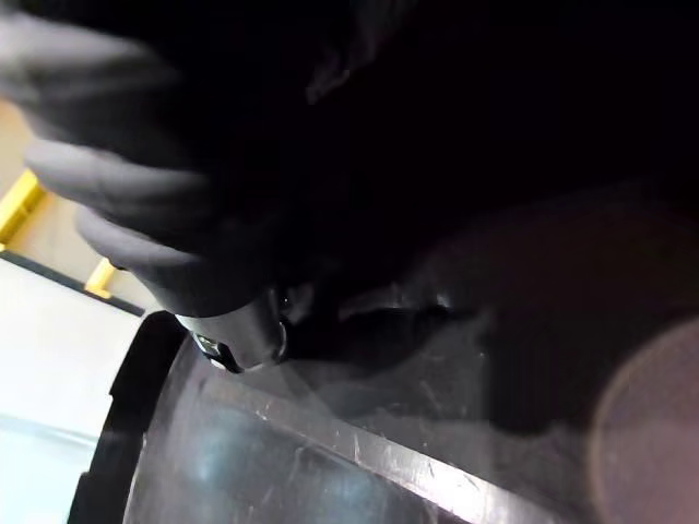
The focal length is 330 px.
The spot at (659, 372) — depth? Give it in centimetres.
4.8 centimetres.
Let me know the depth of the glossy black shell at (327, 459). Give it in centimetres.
8.2 centimetres.
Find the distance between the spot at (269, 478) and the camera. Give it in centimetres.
9.0 centimetres.
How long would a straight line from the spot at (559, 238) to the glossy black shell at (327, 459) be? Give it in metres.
0.072 metres.
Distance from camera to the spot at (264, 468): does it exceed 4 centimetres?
Yes.
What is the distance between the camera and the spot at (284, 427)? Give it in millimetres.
90 millimetres.
